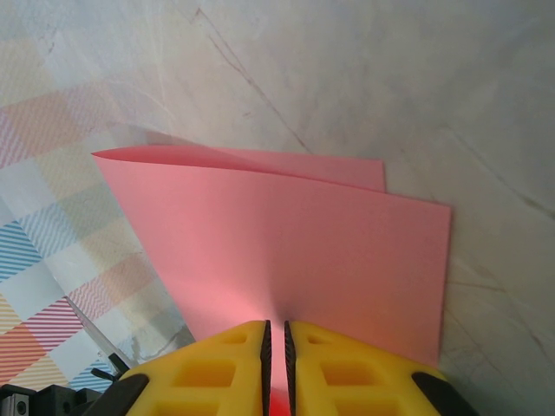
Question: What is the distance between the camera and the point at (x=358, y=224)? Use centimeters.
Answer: 6 centimeters.

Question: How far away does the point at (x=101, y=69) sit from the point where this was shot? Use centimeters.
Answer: 9 centimeters.

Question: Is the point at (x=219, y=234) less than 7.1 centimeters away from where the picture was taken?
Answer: No.

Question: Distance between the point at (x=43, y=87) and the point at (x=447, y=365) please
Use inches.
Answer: 6 inches.

